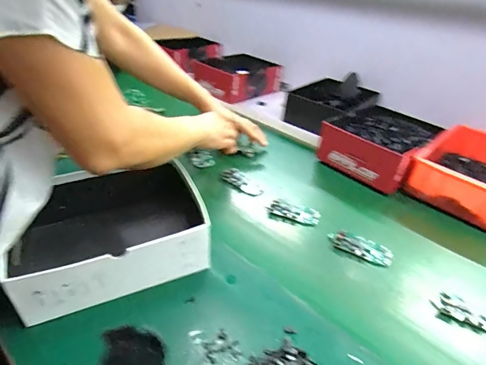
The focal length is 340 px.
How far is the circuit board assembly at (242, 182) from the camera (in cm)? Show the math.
Opposite edges: (223, 170), (262, 194)
True size ≈ 9.2 cm
Apparent size = √((262 - 223)² + (194 - 170)²) = 46 px
Depth = focal length × true size / apparent size = 340 × 9.2 / 46 = 68.0 cm
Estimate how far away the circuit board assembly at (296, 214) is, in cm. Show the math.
Opposite edges: (267, 206), (318, 222)
True size ≈ 10.0 cm
Apparent size = √((318 - 267)² + (222 - 206)²) = 53 px
Depth = focal length × true size / apparent size = 340 × 10.0 / 53 = 64.2 cm
